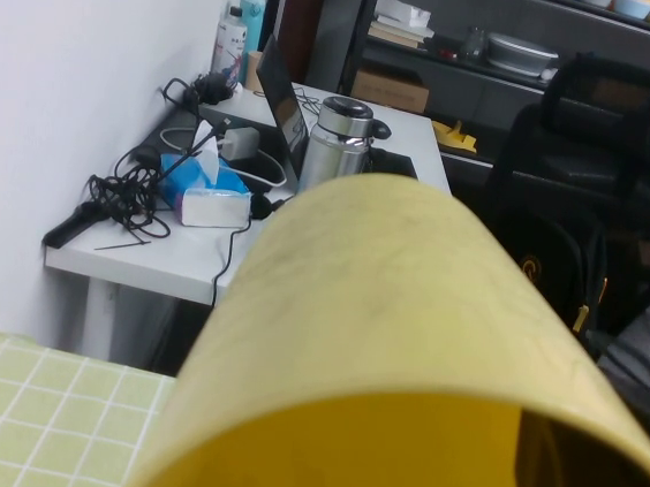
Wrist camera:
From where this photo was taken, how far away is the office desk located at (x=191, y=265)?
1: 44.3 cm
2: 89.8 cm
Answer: 2
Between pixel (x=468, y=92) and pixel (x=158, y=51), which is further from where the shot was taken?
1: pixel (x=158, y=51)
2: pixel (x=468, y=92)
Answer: 2
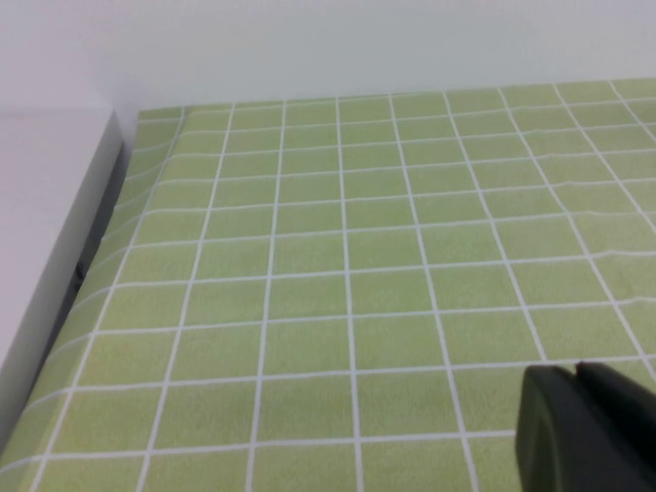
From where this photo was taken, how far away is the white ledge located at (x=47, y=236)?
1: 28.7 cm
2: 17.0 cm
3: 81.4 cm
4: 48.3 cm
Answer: 4
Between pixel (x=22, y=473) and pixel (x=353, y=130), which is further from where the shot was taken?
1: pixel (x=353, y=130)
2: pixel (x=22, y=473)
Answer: 1
